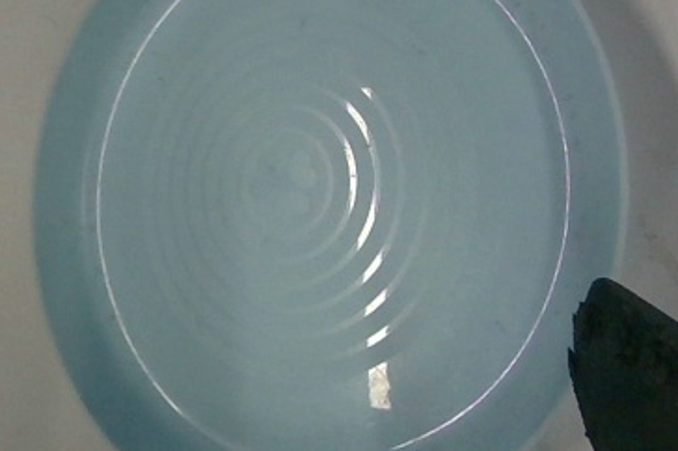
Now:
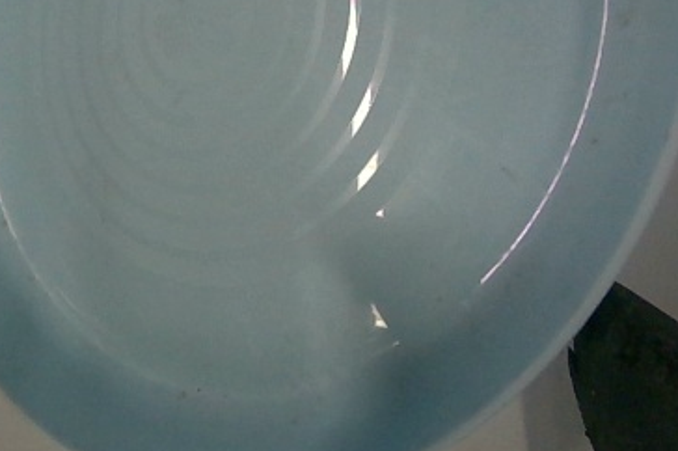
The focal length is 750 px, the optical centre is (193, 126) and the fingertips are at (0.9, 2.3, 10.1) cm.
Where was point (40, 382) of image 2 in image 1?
[145, 446]
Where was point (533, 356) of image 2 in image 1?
out of view
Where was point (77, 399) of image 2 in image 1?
out of view
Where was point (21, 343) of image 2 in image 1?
[128, 413]
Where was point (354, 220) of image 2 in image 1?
[392, 348]
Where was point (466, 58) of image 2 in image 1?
[477, 248]
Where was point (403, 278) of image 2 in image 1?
[423, 392]
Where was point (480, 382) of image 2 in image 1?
out of view
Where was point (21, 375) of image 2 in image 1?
[130, 439]
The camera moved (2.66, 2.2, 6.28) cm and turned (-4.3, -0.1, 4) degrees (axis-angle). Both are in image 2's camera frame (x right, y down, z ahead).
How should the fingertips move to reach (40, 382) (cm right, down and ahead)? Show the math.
Match in image 1: (145, 446)
Lens distortion: small
With the camera's turn undone = (145, 446) rotated by (4.3, 0.1, -4) degrees = (168, 384)
Shift in x = 168 - 40 = 128 px
Pixels from centre = 168 - 193 = -25 px
Depth = (focal length * move right - pixels from centre * move ahead) / shift = (750 * 2.66 - (-25) * 6.28) / 128 = (1995 - (-157)) / 128 = 2152 / 128 = 16.8 cm
Right of the camera = (x - centre x) * depth / focal length = (40 - 193) * 16.8 / 750 = -3.4 cm
Down from the camera = (y - centre y) * depth / focal length = (382 - 126) * 16.8 / 750 = 5.7 cm
Offset = (right, down, depth) - fingertips = (-3.4, 5.7, 16.8) - (0.9, 2.3, 10.1) = (-4.3, 3.4, 6.7) cm
Is that point where the fingertips would close? no
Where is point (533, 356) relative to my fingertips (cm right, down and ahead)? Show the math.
Match in image 1: out of view, so can't triangulate
Depth by eye: about 10.0 cm
Right of the camera = (x - centre x) * depth / focal length = (533 - 193) * 10.0 / 750 = 4.5 cm
Down from the camera = (y - centre y) * depth / focal length = (356 - 126) * 10.0 / 750 = 3.1 cm
Offset = (right, down, depth) - fingertips = (4.5, 3.1, 10.0) - (0.9, 2.3, 10.1) = (3.6, 0.8, -0.1) cm
Is that point where the fingertips would close? maybe
